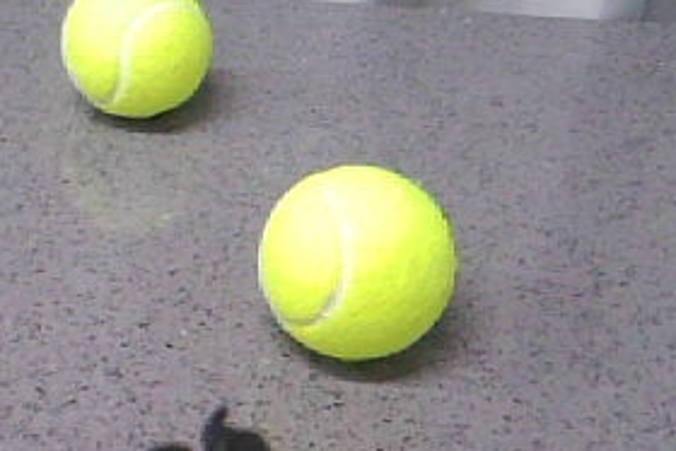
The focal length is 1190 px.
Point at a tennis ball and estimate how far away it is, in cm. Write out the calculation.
Location: (356, 254)
Endpoints: (259, 262), (455, 262)
Span in pixels = 455 - 259 = 196 px
Real span ≈ 6.5 cm
Distance = focal length * real span / span in pixels = 1190 * 6.5 / 196 = 39.5 cm
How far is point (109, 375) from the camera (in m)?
0.401
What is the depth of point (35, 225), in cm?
47.4
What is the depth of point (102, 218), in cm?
47.9
